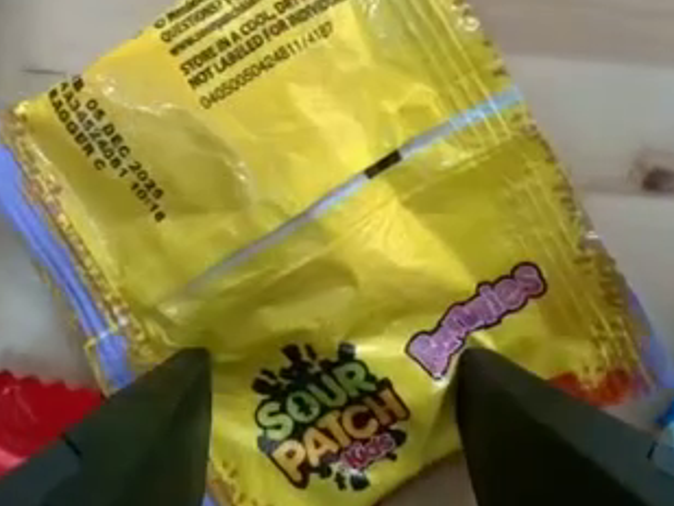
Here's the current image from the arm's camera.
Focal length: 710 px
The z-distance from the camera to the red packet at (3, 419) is 10 cm.
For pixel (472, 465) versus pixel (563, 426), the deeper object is pixel (472, 465).
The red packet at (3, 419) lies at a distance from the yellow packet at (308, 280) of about 5 cm.
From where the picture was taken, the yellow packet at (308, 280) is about 10 cm away.
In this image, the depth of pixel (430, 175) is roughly 10 cm.
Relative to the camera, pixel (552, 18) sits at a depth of 11 cm.
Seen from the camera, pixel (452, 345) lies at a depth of 10 cm.
